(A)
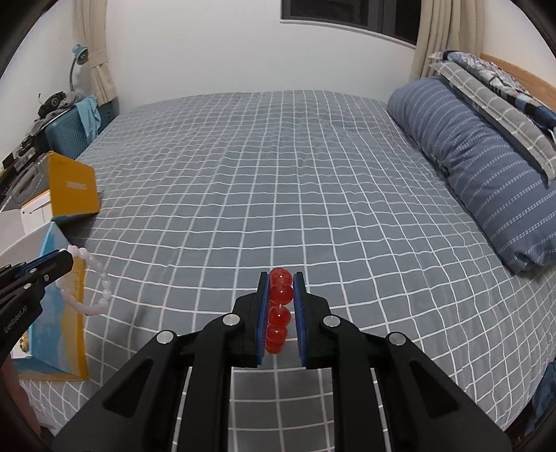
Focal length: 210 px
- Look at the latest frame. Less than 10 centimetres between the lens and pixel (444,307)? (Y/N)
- N
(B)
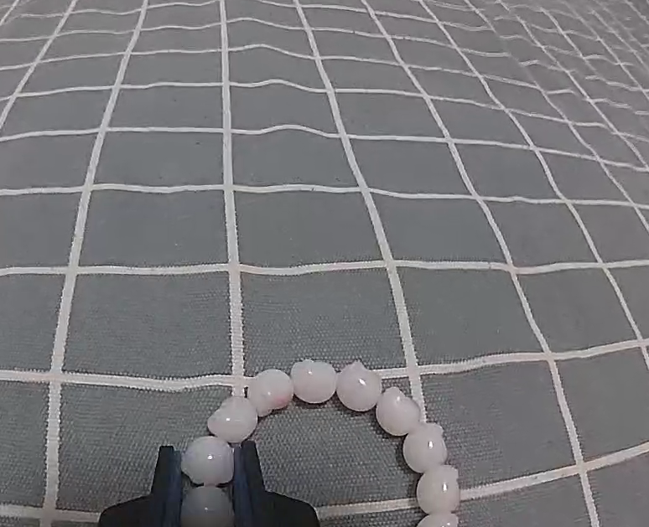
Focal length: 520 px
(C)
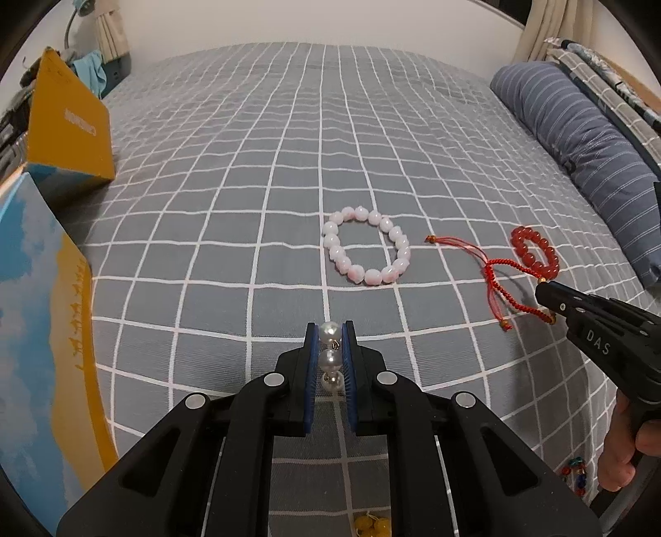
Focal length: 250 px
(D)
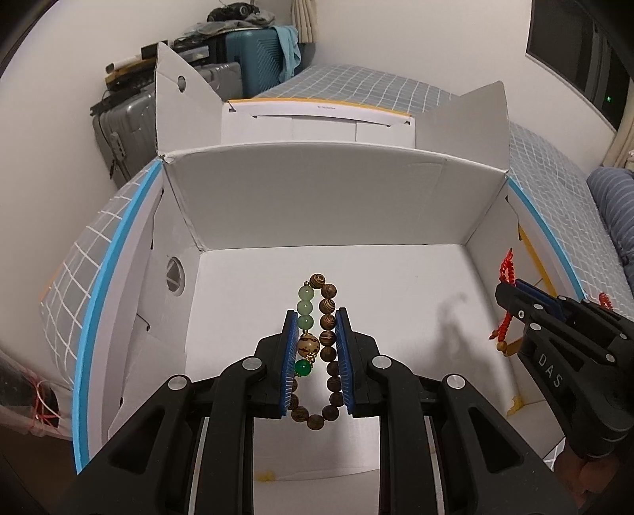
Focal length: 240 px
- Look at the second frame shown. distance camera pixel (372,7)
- Estimated at 32.7 centimetres.
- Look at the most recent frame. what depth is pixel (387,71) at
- It's about 82.8 centimetres away.
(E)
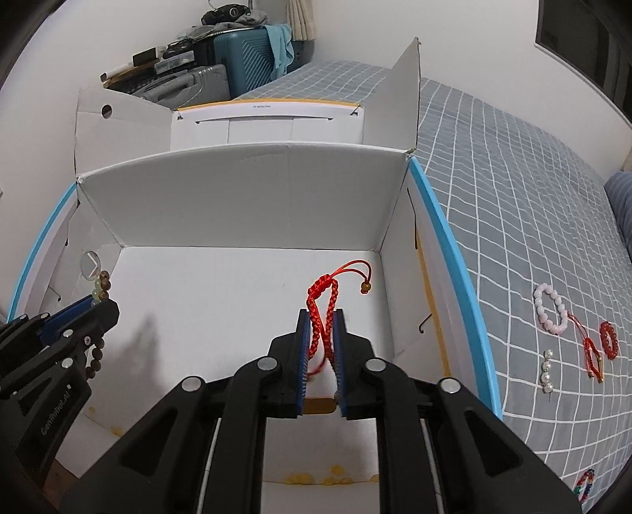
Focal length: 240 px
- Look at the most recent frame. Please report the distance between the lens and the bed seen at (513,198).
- Around 36.5 centimetres.
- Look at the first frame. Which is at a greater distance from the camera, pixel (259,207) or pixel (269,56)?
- Pixel (269,56), I'd say.
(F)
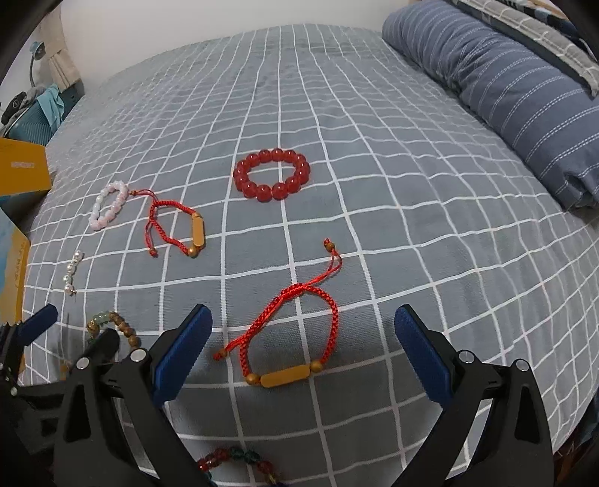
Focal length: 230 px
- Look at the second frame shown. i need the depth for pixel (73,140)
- Its depth is about 18.4 centimetres.
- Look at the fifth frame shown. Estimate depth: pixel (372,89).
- It's about 67.8 centimetres away.
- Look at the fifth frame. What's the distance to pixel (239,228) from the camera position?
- I'd estimate 22.6 centimetres.
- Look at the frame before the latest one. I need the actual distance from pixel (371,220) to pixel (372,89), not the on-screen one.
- Just about 72.3 centimetres.
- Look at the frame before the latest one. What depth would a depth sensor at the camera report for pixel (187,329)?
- Somewhere near 19.1 centimetres.
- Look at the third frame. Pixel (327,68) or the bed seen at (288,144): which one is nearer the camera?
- The bed seen at (288,144), it seems.
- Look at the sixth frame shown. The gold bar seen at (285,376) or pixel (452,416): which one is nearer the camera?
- Should be pixel (452,416).
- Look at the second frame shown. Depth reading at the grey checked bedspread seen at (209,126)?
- 20.0 centimetres or so.
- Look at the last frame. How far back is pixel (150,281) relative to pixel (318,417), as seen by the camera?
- Approximately 4.0 centimetres.
